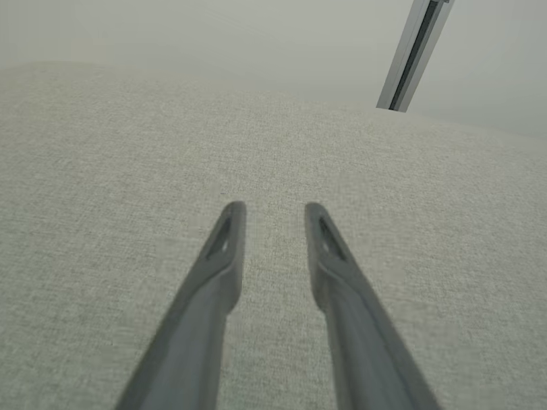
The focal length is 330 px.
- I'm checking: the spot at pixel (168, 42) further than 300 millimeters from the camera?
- Yes.
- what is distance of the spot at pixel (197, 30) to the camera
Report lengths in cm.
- About 65.0 centimeters.
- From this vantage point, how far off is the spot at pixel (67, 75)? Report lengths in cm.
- About 38.1 centimeters.
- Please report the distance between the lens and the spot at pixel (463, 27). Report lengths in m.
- About 0.602 meters.
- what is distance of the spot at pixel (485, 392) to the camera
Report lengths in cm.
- About 15.6 centimeters.
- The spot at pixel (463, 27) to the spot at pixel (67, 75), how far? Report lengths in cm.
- About 67.5 centimeters.
